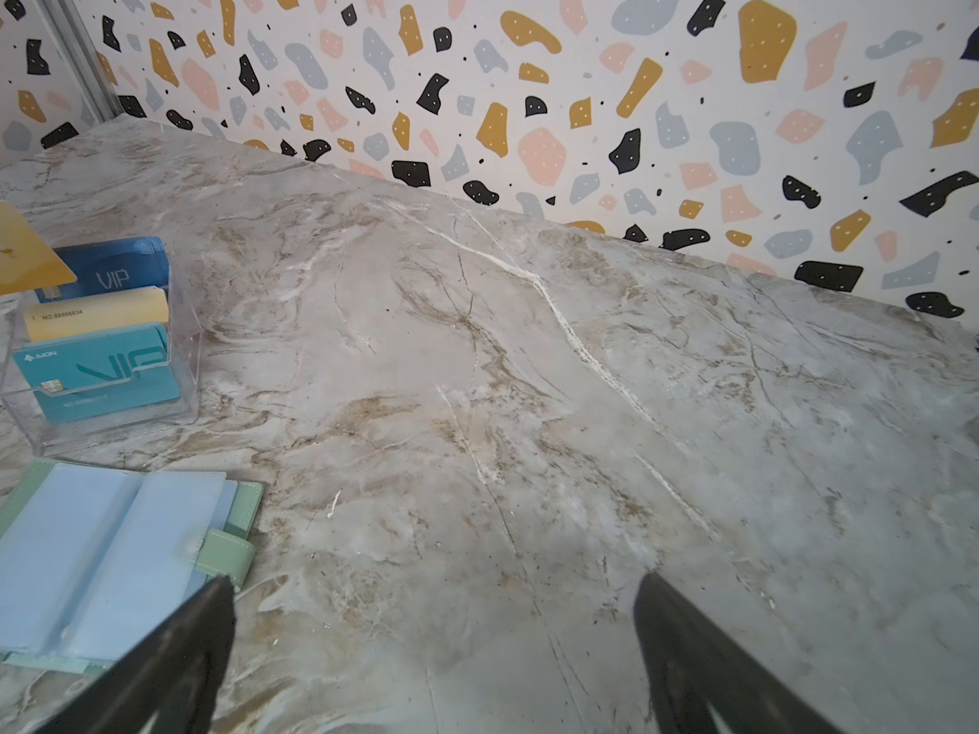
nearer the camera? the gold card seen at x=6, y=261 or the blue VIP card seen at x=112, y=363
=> It looks like the gold card is nearer.
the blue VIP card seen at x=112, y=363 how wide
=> Probably around 0.057 meters.
